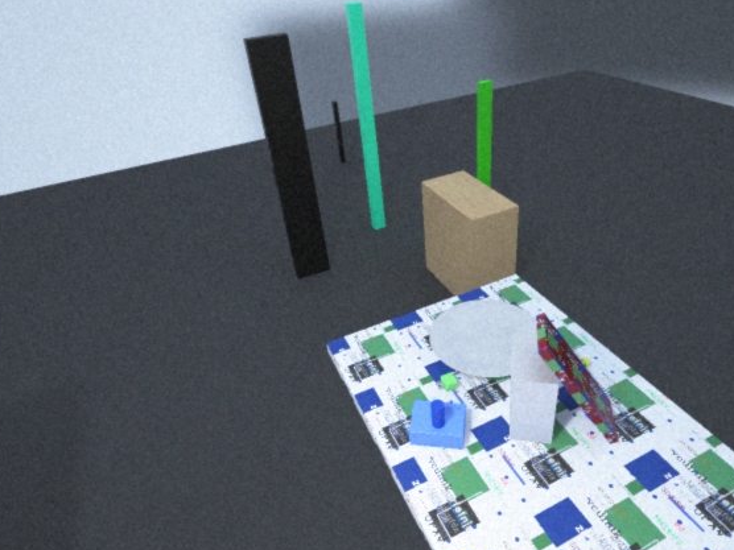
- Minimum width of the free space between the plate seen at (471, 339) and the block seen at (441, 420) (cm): 8.8
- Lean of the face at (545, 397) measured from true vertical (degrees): 0
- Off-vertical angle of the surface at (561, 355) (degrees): 33
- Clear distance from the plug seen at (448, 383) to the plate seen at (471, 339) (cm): 1.1
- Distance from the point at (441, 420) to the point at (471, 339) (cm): 27.7
